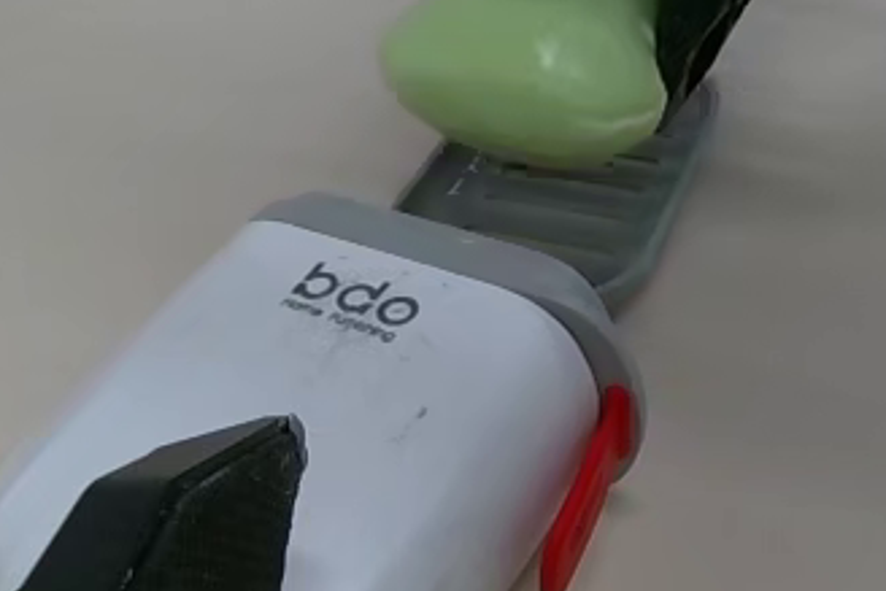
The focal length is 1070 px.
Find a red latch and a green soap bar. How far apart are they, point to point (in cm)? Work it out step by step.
Red latch: pixel (609, 446), depth ≈ 15.7 cm
Green soap bar: pixel (525, 58), depth ≈ 19.6 cm
Offset across the image ≈ 7.1 cm
Depth offset = 19.6 - 15.7 = 3.9 cm
Straight-line distance = √(offset across the image² + depth offset²) = √(7.1² + 3.9²) = 8.1 cm
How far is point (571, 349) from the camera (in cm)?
15.4
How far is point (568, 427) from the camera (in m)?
0.15
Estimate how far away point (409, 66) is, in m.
0.20
